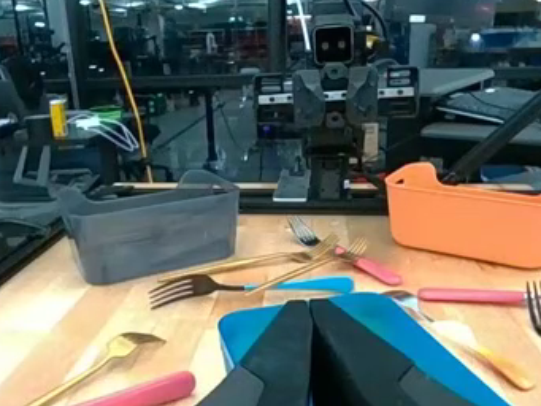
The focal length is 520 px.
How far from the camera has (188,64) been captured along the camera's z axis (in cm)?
360.8

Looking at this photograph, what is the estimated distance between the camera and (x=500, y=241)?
558 mm

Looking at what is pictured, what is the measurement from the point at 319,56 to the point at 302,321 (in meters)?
0.535

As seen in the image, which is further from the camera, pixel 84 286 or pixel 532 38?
pixel 532 38

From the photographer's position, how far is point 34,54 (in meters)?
3.472

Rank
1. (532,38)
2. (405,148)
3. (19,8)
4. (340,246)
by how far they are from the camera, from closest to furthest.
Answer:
(340,246) < (405,148) < (19,8) < (532,38)

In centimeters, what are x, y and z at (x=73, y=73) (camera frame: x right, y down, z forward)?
(-130.1, -85.1, 340.0)

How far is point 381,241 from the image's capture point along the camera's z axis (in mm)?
653

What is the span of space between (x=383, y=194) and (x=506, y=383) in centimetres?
43.4

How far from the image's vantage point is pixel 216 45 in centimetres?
359.1

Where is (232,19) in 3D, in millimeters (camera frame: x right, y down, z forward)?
(-262, -1246, 3569)

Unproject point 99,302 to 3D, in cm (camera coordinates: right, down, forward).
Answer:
(-17.4, 10.1, 51.1)

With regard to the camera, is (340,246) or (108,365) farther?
(340,246)

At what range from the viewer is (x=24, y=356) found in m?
0.418

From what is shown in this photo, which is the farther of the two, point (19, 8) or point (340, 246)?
point (19, 8)

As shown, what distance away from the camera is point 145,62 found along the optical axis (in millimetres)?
3591

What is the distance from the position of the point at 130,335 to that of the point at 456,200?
36.7cm

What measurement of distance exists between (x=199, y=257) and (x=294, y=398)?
543mm

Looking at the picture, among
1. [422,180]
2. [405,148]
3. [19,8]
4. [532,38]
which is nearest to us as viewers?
[422,180]

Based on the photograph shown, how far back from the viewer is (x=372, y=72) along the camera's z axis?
0.563 metres

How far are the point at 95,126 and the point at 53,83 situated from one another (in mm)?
1632

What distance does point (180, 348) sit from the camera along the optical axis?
0.427 meters

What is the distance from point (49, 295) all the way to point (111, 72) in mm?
3249
